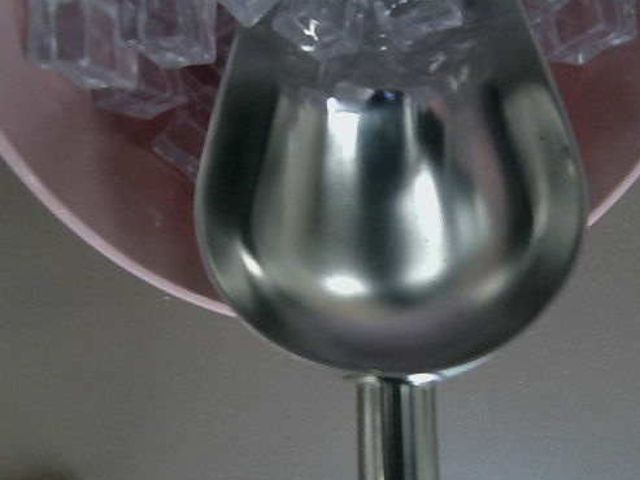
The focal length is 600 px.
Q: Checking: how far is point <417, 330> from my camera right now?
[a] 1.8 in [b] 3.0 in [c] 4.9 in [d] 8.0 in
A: [c] 4.9 in
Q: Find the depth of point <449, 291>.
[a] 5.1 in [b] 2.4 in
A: [a] 5.1 in
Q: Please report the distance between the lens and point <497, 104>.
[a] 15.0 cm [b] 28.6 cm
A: [a] 15.0 cm
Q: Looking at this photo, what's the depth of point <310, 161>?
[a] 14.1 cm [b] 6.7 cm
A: [a] 14.1 cm
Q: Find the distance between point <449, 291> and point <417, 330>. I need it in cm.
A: 1.2 cm
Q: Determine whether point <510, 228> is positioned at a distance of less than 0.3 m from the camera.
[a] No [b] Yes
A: [b] Yes
